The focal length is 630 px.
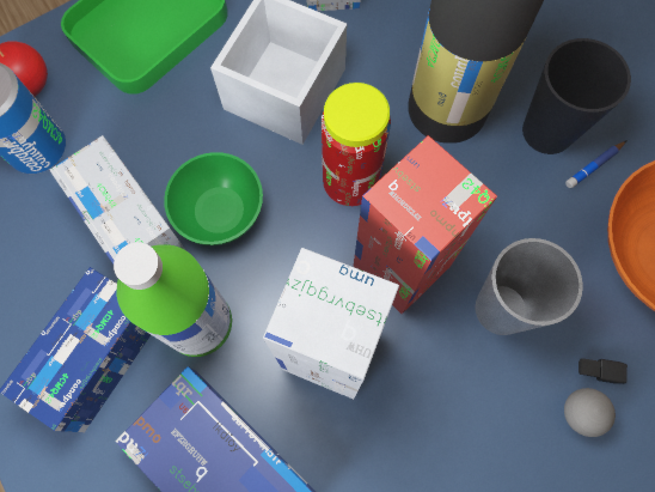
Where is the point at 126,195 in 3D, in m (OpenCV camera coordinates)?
(-0.190, -0.047, 0.595)

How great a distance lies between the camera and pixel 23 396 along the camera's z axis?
54.3 cm

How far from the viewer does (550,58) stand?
594 millimetres

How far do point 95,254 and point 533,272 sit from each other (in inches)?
17.21

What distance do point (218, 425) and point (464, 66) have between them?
1.261 ft

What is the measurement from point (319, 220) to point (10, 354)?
0.338m

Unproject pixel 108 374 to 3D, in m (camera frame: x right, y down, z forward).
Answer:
(-0.201, 0.117, 0.579)

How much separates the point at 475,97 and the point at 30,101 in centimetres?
42.8

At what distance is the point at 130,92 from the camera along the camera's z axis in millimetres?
709

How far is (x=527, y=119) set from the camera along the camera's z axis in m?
0.668

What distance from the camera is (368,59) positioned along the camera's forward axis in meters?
0.724

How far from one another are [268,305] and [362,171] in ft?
0.550

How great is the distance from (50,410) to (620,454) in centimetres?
51.3

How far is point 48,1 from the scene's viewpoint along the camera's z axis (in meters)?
1.645

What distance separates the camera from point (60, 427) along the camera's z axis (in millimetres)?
543

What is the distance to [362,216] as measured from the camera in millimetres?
501

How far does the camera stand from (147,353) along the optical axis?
24.60 inches

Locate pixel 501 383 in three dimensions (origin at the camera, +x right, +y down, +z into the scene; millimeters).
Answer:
(167, 132, 616)
